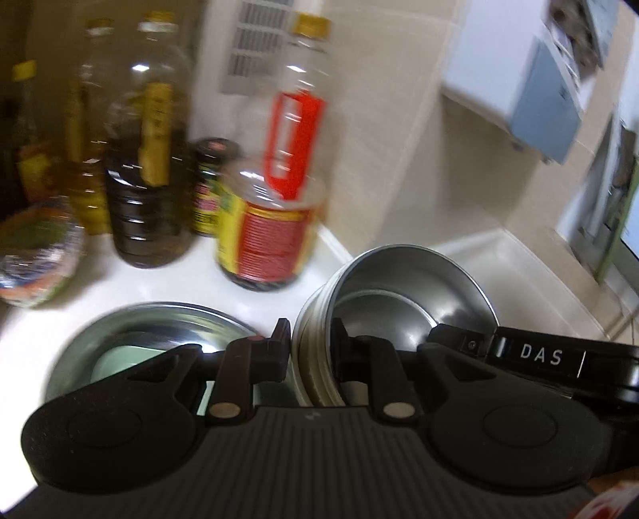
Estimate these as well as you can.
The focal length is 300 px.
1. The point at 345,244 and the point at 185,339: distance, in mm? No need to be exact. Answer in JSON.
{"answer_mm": 208}
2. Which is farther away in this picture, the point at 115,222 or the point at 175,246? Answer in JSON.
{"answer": "point at 175,246"}
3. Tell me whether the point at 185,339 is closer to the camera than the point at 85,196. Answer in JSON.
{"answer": true}
